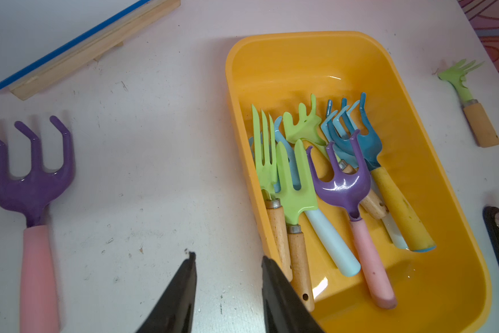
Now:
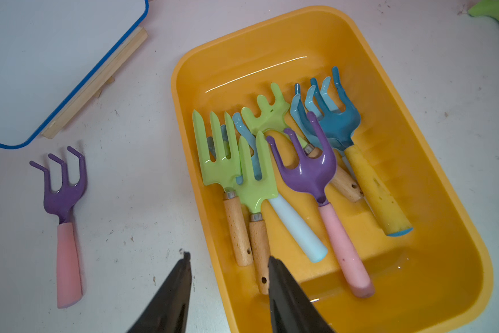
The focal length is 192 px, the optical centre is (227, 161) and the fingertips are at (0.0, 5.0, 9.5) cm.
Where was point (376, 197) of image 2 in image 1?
[406, 216]
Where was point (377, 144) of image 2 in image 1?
[394, 168]
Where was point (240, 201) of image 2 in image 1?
[283, 211]
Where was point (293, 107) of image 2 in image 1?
[325, 122]
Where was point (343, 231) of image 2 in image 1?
[373, 246]
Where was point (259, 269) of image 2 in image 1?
[300, 285]
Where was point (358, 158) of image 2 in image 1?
[387, 179]
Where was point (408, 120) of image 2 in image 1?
[432, 151]
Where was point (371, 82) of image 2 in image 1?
[399, 113]
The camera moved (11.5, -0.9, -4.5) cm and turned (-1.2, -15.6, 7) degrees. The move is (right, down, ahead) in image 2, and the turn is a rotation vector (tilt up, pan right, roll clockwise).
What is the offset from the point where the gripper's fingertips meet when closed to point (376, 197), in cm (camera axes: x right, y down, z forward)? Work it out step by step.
In image 1: (406, 216)
Lens distortion: small
Corrected for the turn = (406, 216) rotated by (1.2, 15.6, -7) degrees = (548, 198)
Parallax in x = 548 − 376 = 172 px
Pixels from centre = 548 − 227 = 321 px
Depth = (focal length × move right − pixels from centre × move ahead) / parallax = (192 × 11.5 − 321 × (-4.5)) / 172 = (2208 − (-1444.5)) / 172 = 3652.5 / 172 = 21.2 cm
Right of the camera ≈ 16.5 cm
Down from the camera ≈ 3.7 cm
From the fingertips = (right, down, depth) − fingertips = (16.5, 3.7, 21.2) − (0.0, 5.0, 9.5) = (16.5, -1.3, 11.7) cm
Between the fingers? no
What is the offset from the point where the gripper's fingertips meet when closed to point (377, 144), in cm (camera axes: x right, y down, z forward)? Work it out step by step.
In image 1: (394, 168)
Lens distortion: small
Corrected for the turn = (394, 168) rotated by (1.2, 15.6, -7) degrees = (518, 134)
Parallax in x = 518 − 377 = 141 px
Pixels from centre = 518 − 227 = 291 px
Depth = (focal length × move right − pixels from centre × move ahead) / parallax = (192 × 11.5 − 291 × (-4.5)) / 141 = (2208 − (-1309.5)) / 141 = 3517.5 / 141 = 24.9 cm
Right of the camera = (x − centre x) × depth / focal length = (377 − 227) × 24.9 / 192 = 19.5 cm
Down from the camera = (y − centre y) × depth / focal length = (144 − 161) × 24.9 / 192 = -2.2 cm
From the fingertips = (right, down, depth) − fingertips = (19.5, -2.2, 24.9) − (0.0, 5.0, 9.5) = (19.5, -7.2, 15.4) cm
Between the fingers? no
